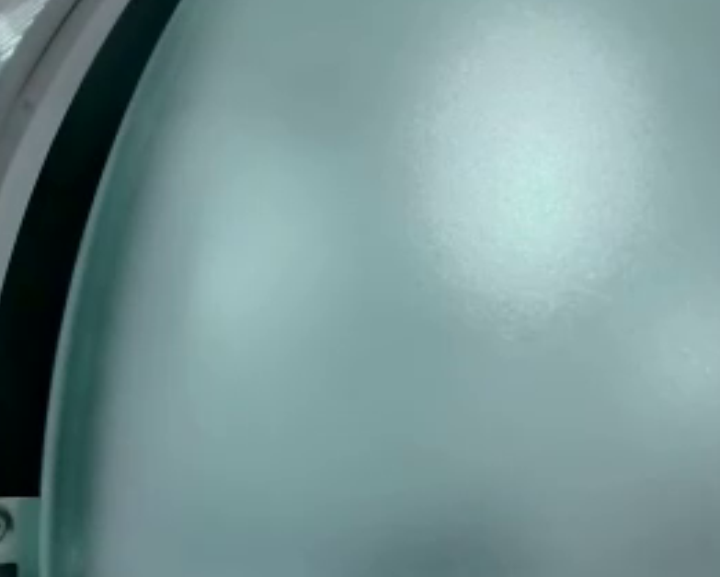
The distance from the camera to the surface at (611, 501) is 3.5 in.
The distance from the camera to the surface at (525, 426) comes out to 4.0 in.
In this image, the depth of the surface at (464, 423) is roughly 3.8 in.
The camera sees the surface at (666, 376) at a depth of 3.7 in.
